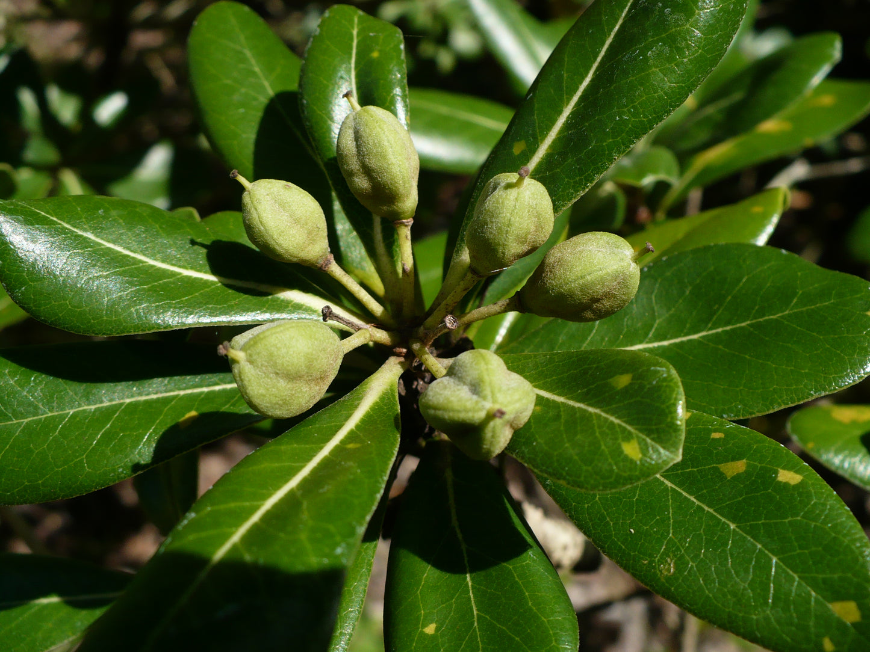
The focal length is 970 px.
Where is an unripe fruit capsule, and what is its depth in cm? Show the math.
Position in the image: (379, 162)
Edge pixels: (348, 94), (401, 219)
Apparent span = √((401 − 348)² + (219 − 94)²) = 136 px
Actual span ≈ 1.8 cm
Depth = focal length × actual span / apparent span = 970 × 1.8 / 136 = 12.8 cm
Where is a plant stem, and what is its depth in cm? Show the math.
Position in the image: (406, 267)
Edge pixels: (404, 220), (410, 316)
Apparent span = √((410 − 404)² + (316 − 220)²) = 96 px
Actual span ≈ 1.4 cm
Depth = focal length × actual span / apparent span = 970 × 1.4 / 96 = 14.1 cm
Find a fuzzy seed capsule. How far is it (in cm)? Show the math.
Position in the image: (583, 279)
Edge pixels: (519, 304), (636, 257)
Apparent span = √((636 − 519)² + (304 − 257)²) = 126 px
Actual span ≈ 1.6 cm
Depth = focal length × actual span / apparent span = 970 × 1.6 / 126 = 12.3 cm
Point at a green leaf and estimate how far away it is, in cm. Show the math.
Position in the image: (369, 83)
Edge pixels: (351, 7), (383, 273)
Apparent span = √((383 − 351)² + (273 − 7)²) = 268 px
Actual span ≈ 4.2 cm
Depth = focal length × actual span / apparent span = 970 × 4.2 / 268 = 15.2 cm
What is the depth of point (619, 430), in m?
0.114
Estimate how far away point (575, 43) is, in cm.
14.1
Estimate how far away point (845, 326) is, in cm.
13.9
